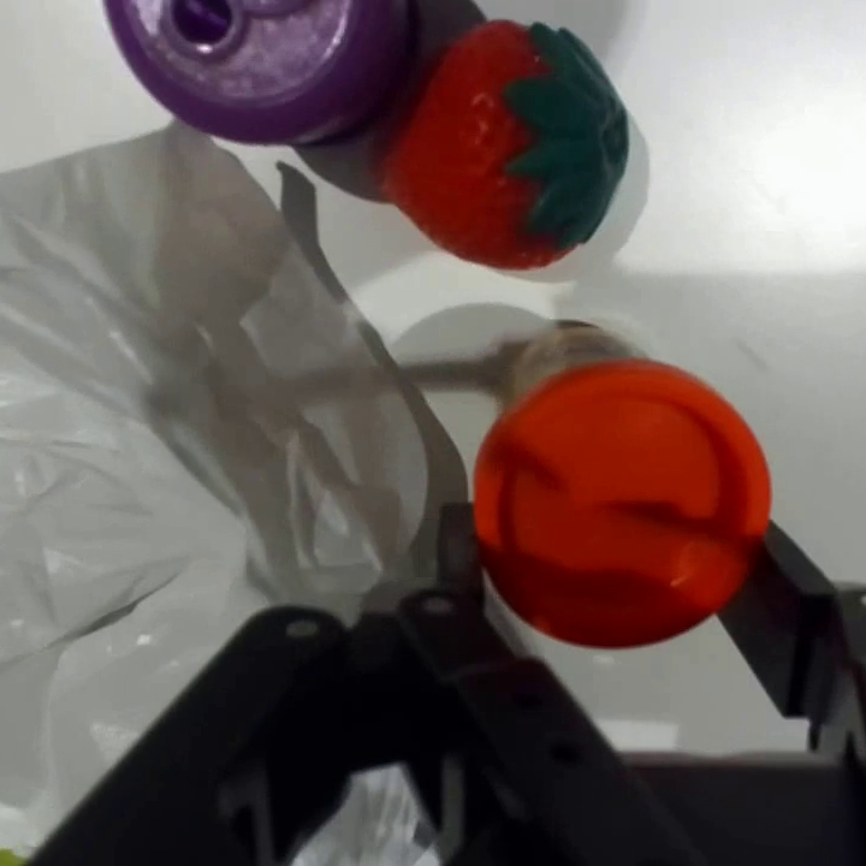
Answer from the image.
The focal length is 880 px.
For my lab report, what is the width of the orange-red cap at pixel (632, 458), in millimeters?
49
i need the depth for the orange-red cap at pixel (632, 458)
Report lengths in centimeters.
14.4
